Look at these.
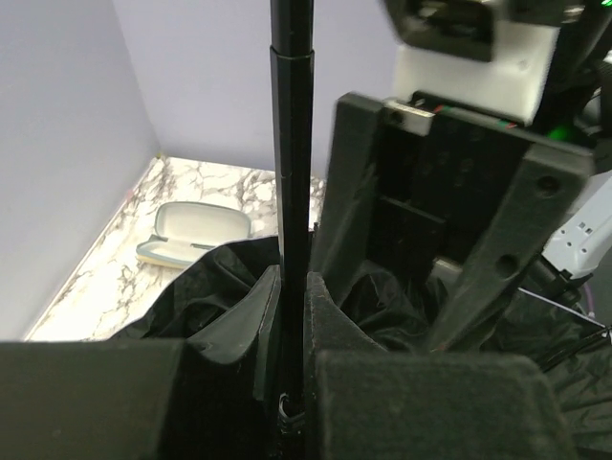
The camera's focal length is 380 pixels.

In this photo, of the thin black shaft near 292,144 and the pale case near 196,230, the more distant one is the pale case.
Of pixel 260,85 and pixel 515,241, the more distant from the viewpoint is pixel 260,85.
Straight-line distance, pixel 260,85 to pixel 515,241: 0.701 meters.
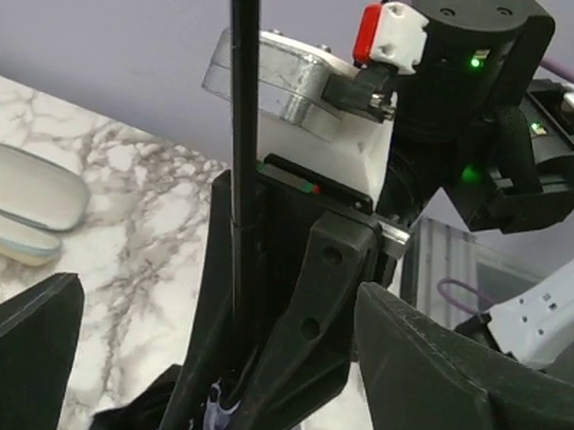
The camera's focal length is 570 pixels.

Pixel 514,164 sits 0.290 meters from the camera.
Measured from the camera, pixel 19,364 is 0.103 meters away.
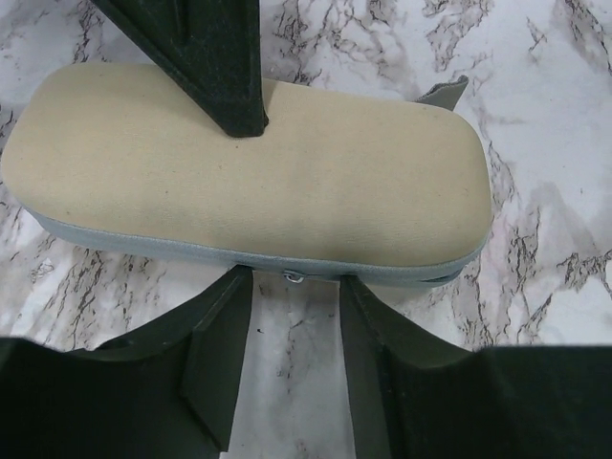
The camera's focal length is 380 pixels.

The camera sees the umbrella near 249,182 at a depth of 0.124 meters.
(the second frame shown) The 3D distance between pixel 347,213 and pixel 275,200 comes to 0.028 meters.
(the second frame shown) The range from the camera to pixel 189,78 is 0.817 meters.
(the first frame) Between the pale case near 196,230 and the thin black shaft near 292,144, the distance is 0.659 meters.
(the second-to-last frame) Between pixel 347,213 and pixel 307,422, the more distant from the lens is pixel 307,422.
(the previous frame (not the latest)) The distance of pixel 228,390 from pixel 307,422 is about 0.407 meters.
